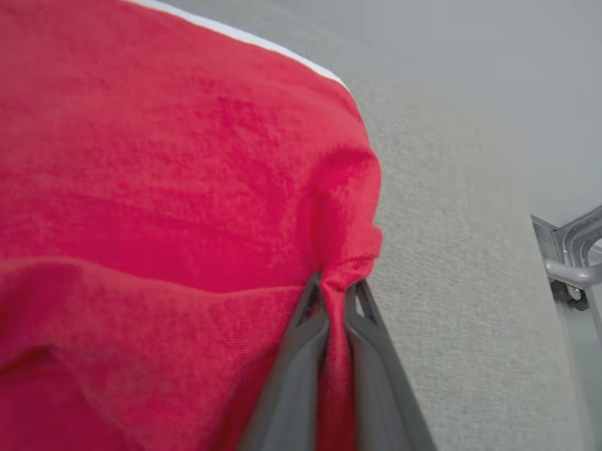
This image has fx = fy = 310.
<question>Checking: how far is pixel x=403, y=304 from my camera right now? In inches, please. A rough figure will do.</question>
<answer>About 6 inches</answer>
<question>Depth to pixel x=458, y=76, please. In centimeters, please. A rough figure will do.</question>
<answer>About 53 centimeters</answer>
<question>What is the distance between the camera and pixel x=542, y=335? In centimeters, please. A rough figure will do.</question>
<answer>About 18 centimeters</answer>
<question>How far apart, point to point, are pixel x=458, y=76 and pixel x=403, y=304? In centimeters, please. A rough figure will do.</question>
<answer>About 53 centimeters</answer>
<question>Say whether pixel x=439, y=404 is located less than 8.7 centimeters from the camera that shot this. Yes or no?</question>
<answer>No</answer>
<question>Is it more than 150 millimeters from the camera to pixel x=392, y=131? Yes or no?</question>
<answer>Yes</answer>
